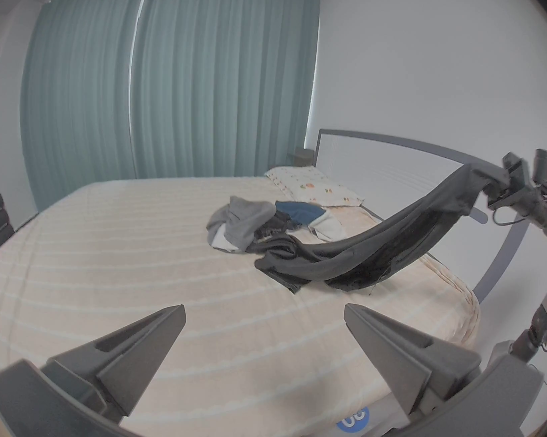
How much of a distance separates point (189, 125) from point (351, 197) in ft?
4.71

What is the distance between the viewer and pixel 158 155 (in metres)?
1.36

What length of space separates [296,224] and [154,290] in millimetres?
533

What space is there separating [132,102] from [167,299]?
5.635ft

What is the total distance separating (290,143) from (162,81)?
1347mm

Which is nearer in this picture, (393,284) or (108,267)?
(108,267)

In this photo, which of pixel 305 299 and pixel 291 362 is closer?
pixel 291 362

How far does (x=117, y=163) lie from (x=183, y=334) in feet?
5.87

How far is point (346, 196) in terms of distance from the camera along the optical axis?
980 mm

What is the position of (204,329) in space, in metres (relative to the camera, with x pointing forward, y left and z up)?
(0.296, 0.139, -0.226)

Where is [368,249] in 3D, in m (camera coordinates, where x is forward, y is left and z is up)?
(0.298, -0.178, -0.056)

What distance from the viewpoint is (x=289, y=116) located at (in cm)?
157.3

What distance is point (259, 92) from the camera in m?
1.38

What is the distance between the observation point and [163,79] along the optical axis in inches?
41.95

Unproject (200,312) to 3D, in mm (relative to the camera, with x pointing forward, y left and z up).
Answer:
(329, 157, -205)

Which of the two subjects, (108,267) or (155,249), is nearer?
(108,267)

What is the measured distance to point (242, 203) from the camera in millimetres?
584

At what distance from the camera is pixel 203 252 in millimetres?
509

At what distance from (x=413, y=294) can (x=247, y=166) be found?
161.5cm

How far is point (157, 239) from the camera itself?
0.53 m

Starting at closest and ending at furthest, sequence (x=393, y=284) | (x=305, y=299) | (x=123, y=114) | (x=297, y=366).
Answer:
1. (x=297, y=366)
2. (x=305, y=299)
3. (x=393, y=284)
4. (x=123, y=114)

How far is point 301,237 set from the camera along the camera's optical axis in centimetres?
65.6

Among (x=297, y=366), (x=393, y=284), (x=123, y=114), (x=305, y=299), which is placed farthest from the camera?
(x=123, y=114)
